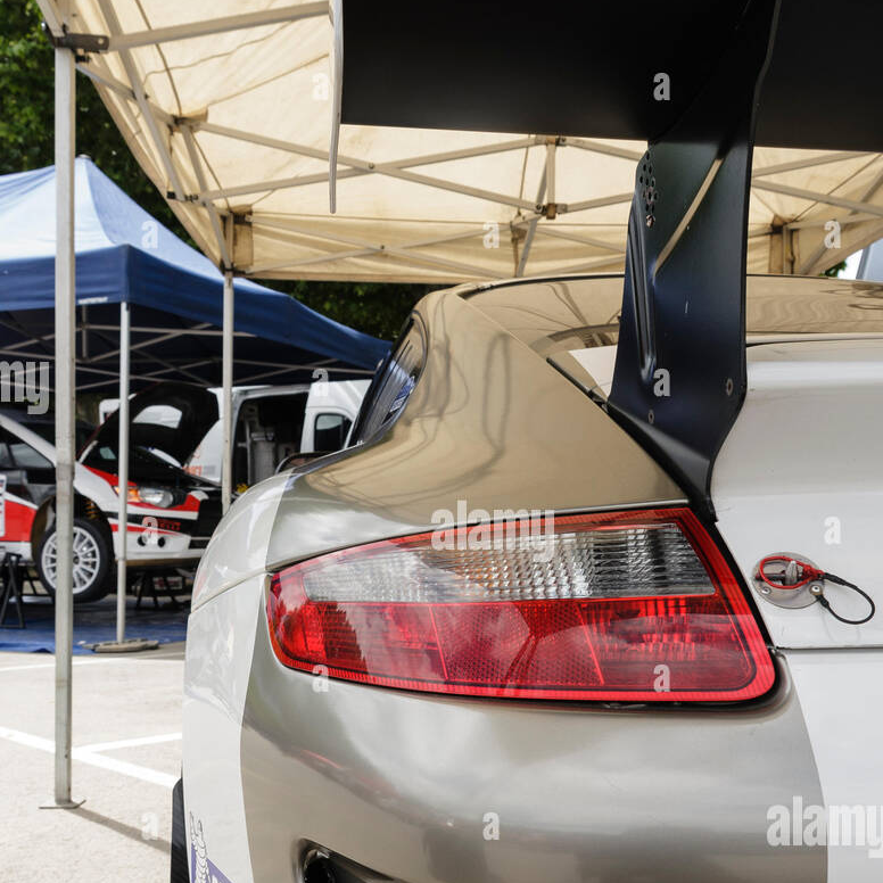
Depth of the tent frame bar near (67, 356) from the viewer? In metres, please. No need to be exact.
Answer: 3.23 m.
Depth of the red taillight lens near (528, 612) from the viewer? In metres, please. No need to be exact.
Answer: 1.22 m.
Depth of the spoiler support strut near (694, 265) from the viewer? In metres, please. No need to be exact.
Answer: 1.32 m.
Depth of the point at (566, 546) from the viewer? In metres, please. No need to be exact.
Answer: 1.23 m.
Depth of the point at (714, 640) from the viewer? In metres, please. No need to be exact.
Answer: 1.19 m.
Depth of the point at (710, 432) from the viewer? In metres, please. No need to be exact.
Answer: 1.25 m.
